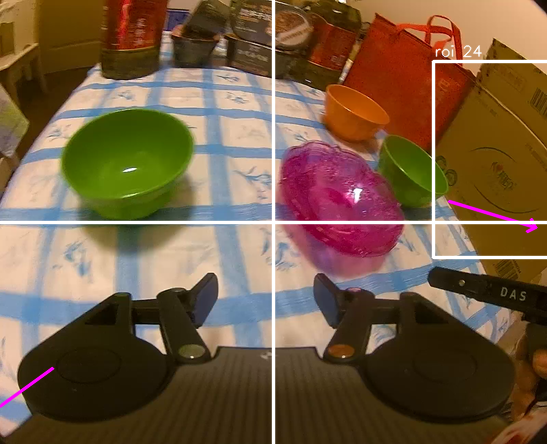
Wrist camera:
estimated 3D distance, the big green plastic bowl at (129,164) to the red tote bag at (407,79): 0.626 meters
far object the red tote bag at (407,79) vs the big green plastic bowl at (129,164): the red tote bag
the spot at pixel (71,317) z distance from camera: 0.175 meters
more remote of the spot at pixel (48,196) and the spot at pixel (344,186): the spot at pixel (344,186)
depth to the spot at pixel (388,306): 0.083 meters
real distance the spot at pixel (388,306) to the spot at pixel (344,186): 0.308 meters
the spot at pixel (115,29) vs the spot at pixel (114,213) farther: the spot at pixel (115,29)
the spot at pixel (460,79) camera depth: 0.383 meters
